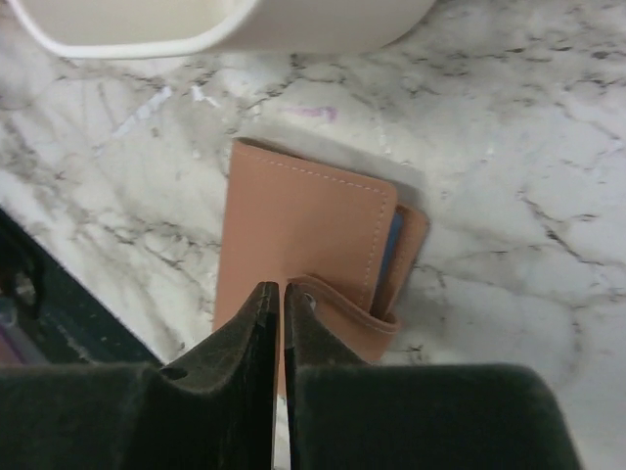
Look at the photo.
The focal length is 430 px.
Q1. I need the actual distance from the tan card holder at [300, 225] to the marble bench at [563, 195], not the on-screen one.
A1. 8.7 cm

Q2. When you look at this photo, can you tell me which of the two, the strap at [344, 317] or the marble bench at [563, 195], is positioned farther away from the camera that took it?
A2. the strap

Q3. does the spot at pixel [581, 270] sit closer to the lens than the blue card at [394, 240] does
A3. yes

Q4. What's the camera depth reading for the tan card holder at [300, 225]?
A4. 16.4 cm

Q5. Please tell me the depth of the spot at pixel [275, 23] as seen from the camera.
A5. 7.9 cm

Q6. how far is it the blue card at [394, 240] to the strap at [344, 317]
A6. 3.3 cm

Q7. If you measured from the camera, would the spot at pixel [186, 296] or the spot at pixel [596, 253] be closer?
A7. the spot at pixel [596, 253]

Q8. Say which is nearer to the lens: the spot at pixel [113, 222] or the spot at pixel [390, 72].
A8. the spot at pixel [390, 72]

